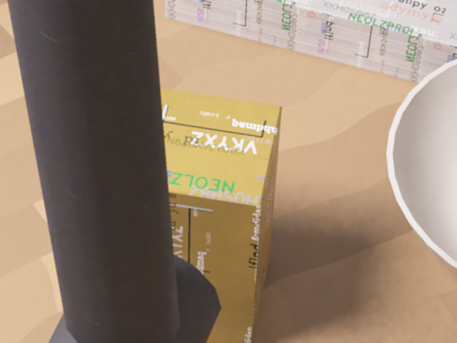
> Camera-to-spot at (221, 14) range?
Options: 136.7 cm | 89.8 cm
89.8 cm
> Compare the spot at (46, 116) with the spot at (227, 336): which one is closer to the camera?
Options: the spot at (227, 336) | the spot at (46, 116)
the spot at (46, 116)
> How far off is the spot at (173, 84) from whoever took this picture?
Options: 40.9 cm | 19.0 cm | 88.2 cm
88.2 cm
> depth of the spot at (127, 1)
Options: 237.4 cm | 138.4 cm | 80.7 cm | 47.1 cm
47.1 cm
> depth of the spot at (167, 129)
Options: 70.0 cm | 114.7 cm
70.0 cm
